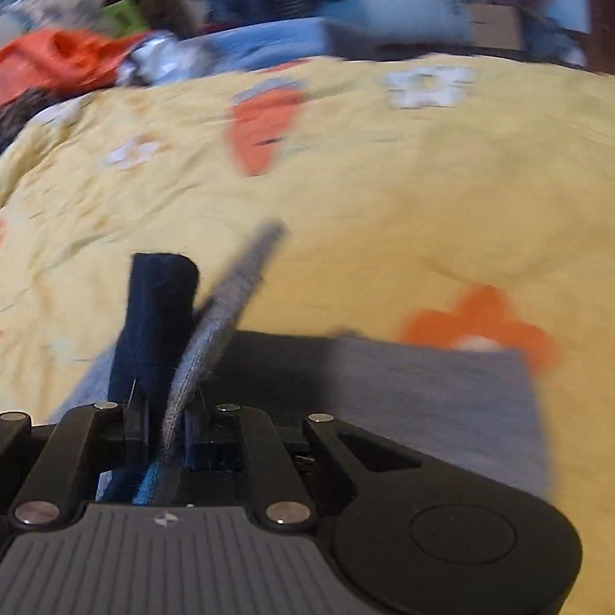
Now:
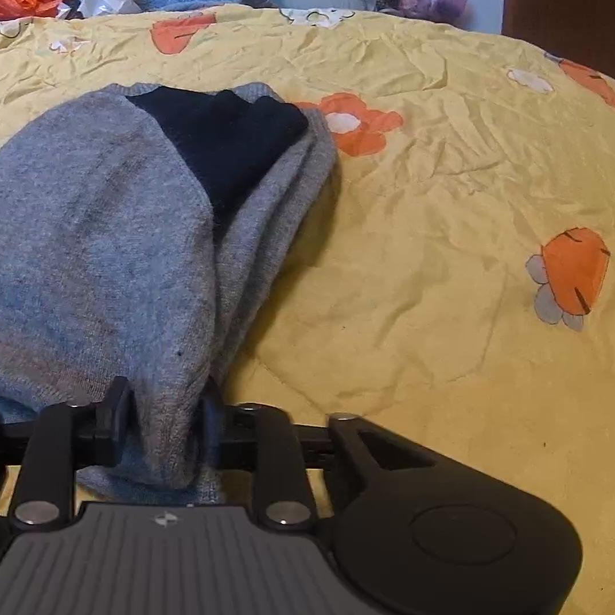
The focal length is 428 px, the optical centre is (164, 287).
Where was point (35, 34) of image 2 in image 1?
[98, 119]
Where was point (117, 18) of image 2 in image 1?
[188, 88]
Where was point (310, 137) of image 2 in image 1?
hidden
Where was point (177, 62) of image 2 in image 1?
[267, 199]
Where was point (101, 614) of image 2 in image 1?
on the gripper
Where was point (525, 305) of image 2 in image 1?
out of view
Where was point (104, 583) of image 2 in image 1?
on the gripper
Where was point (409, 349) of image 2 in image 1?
out of view
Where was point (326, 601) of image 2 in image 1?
on the gripper
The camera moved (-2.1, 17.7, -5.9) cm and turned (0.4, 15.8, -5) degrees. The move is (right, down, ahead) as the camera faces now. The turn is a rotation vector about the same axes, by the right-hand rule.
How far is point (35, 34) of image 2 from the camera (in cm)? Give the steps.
Same point in image 1: (98, 119)
Lens distortion: too large to triangulate
Depth ≈ 64.3 cm
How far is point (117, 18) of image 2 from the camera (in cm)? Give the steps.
Same point in image 1: (188, 88)
Lens distortion: too large to triangulate
Depth ≈ 61.8 cm
